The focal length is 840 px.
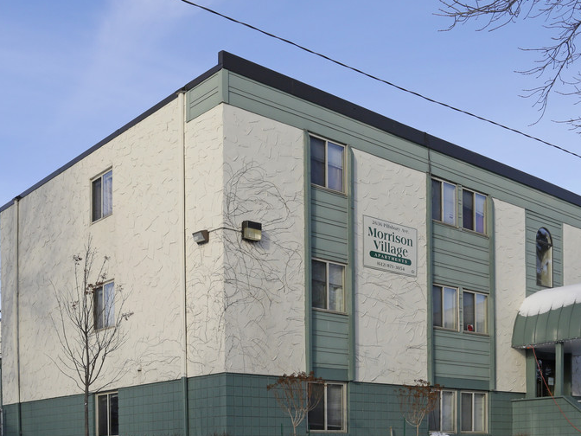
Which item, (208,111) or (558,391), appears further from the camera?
(558,391)

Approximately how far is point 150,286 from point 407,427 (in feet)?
24.1

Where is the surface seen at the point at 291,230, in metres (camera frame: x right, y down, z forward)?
(0.03, 0.29, 19.05)

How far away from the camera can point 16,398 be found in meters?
25.7

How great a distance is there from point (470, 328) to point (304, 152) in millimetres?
7844

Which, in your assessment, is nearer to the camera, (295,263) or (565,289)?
(295,263)

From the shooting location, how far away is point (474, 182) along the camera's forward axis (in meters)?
24.6

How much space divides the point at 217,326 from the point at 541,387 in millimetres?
12627

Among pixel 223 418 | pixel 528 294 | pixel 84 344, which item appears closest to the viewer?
pixel 223 418

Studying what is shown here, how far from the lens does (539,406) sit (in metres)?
23.7

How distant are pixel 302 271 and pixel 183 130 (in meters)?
4.21

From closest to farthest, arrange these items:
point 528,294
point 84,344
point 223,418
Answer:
point 223,418, point 84,344, point 528,294

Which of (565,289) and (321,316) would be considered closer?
(321,316)

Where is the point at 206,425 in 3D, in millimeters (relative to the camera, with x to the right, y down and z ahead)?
(-1765, 4337, 17482)

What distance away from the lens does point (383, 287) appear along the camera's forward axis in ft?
68.8

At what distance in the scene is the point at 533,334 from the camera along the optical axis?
24.3 meters

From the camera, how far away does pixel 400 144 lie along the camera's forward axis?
22243 mm

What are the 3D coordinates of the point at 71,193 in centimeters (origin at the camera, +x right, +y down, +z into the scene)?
(-620, -69, 2402)

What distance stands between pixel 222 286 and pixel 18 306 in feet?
36.3

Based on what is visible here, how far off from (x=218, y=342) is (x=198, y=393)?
134 cm

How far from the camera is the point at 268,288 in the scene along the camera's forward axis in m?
18.3

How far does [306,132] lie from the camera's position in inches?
780

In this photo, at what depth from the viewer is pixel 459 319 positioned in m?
23.3
